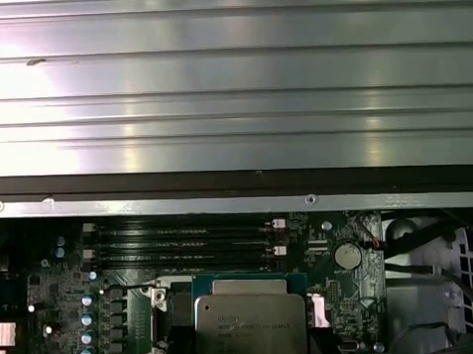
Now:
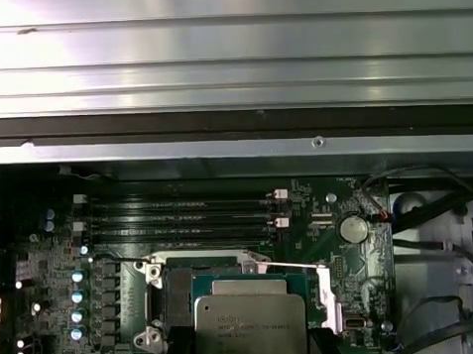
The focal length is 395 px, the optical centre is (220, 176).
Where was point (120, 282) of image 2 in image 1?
[127, 305]
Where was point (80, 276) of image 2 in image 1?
[90, 300]
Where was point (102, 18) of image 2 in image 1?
[108, 50]
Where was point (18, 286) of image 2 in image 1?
[31, 309]
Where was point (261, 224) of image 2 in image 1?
[260, 251]
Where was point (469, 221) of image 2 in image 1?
[457, 247]
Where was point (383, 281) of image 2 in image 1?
[375, 304]
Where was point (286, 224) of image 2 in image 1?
[283, 252]
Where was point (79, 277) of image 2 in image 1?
[89, 301]
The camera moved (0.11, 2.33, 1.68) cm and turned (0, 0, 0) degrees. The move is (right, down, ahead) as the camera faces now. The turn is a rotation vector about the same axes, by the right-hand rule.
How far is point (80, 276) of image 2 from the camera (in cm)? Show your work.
In image 1: (90, 300)
Lens distortion: small
Without the rotation = (90, 300) rotated by (0, 0, 0) degrees = (90, 300)
Disparity in y = 300 - 276 = 24 px
Pixels from centre = 300 - 176 = 124 px
Depth = (focal length * move down - pixels from centre * move ahead) / disparity = (395 * 2.33 - 124 * 1.68) / 24 = (920.35 - 208.32) / 24 = 712.03 / 24 = 29.7 cm
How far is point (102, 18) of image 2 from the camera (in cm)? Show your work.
In image 1: (108, 50)
Lens distortion: small
Without the rotation = (108, 50) rotated by (0, 0, 0) degrees = (108, 50)
Disparity in y = 50 - 18 = 32 px
Pixels from centre = 50 - 176 = -126 px
Depth = (focal length * move down - pixels from centre * move ahead) / disparity = (395 * 2.33 - (-126) * 1.68) / 32 = (920.35 - (-211.68)) / 32 = 1132.03 / 32 = 35.4 cm
